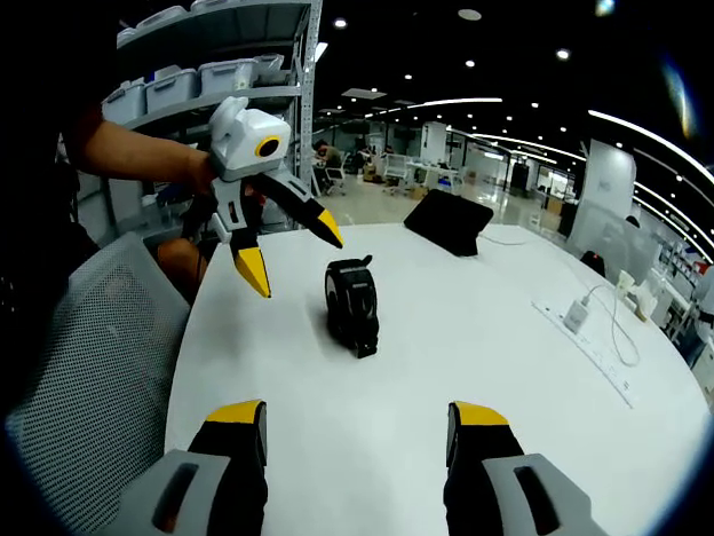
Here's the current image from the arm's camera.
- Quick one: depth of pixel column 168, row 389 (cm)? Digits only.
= 20.9
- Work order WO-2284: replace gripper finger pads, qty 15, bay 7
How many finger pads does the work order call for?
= 15 finger pads
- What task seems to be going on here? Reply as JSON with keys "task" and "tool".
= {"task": "picking up or placing a small black object on a white table", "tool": "hand-held gripper with yellow-tipped fingers"}
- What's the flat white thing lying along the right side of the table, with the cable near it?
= A white power strip
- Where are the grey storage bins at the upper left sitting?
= They are on the metal shelves of a rack.
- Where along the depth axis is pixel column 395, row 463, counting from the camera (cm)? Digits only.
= 15.2
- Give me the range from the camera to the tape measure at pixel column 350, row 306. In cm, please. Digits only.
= 25.2
